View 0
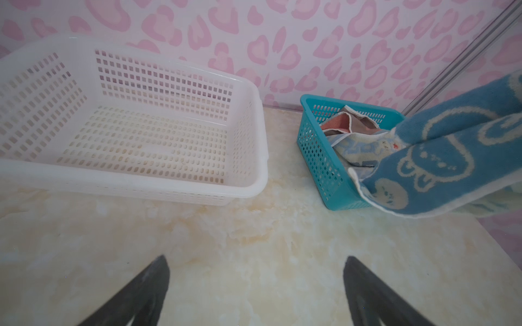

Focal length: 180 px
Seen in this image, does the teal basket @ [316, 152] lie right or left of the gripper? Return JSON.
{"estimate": "right"}

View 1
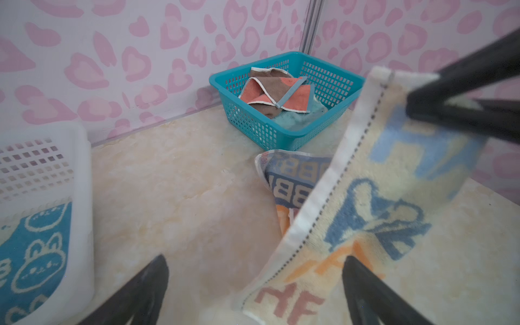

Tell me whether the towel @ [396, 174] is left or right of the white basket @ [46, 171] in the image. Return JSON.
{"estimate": "right"}

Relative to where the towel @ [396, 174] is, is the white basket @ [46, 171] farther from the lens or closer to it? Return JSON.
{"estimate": "farther"}

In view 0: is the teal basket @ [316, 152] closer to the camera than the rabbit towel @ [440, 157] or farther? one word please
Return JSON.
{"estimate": "farther"}

